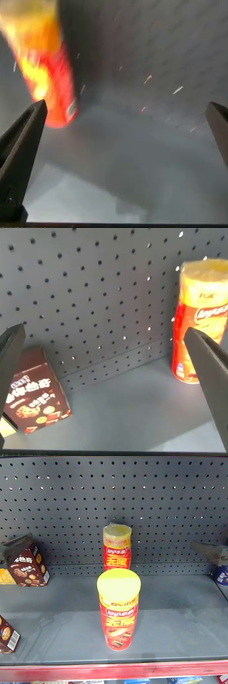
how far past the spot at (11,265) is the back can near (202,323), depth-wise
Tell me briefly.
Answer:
My estimate is 3.4 inches.
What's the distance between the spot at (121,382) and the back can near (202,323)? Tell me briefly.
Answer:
Best guess: 7.5 inches.
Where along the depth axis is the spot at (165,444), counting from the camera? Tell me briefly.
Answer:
It's 13.0 inches away.
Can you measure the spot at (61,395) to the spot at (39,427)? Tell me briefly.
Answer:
Around 3.5 inches, point to point.
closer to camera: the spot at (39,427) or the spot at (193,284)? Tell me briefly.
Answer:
The closer one is the spot at (193,284).
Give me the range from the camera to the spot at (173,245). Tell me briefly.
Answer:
About 12.1 inches.
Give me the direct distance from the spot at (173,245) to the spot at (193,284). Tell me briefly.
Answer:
Approximately 2.9 inches.
